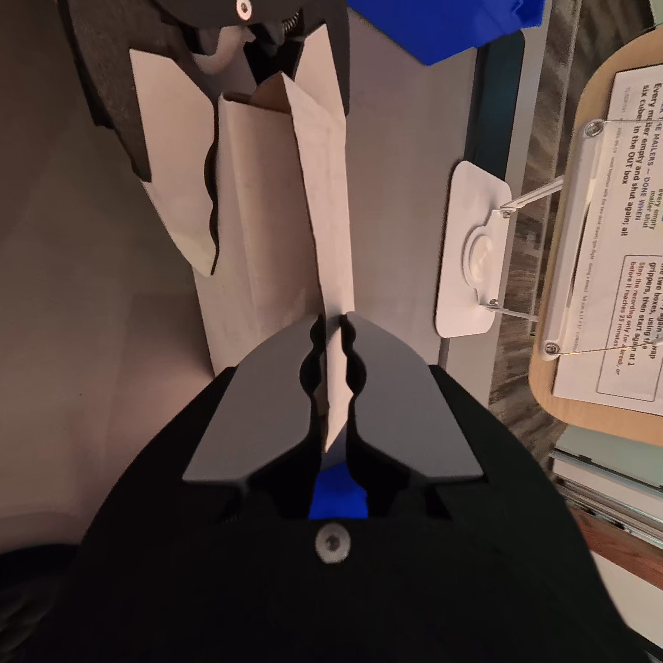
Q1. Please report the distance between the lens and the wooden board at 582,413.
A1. 28.8 cm

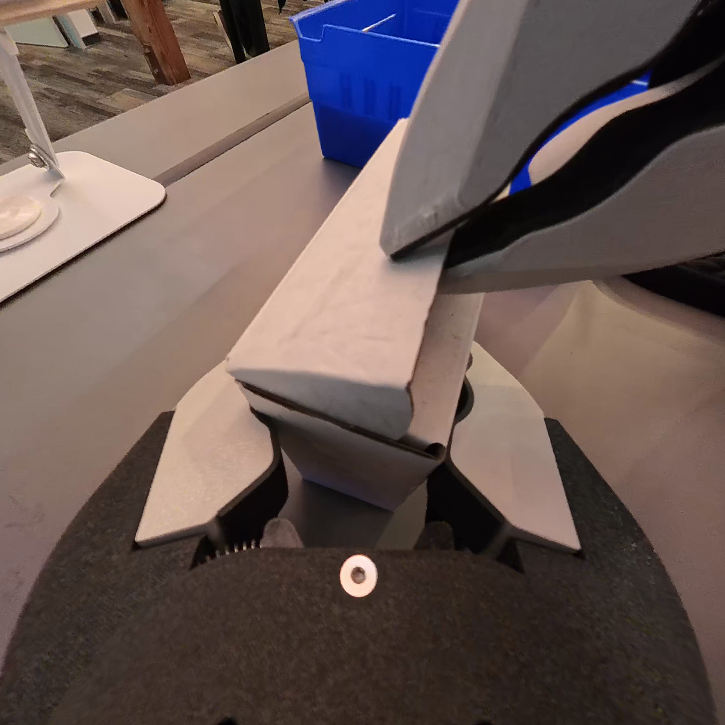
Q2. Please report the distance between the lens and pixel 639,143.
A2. 4.6 cm

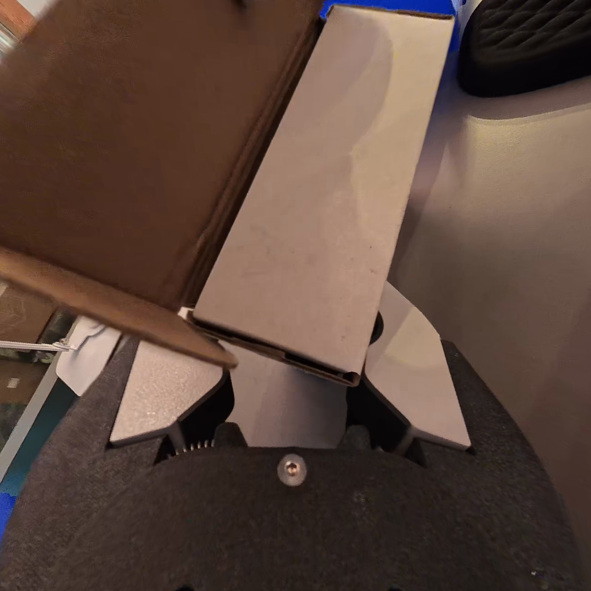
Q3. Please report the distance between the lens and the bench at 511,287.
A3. 13.2 cm

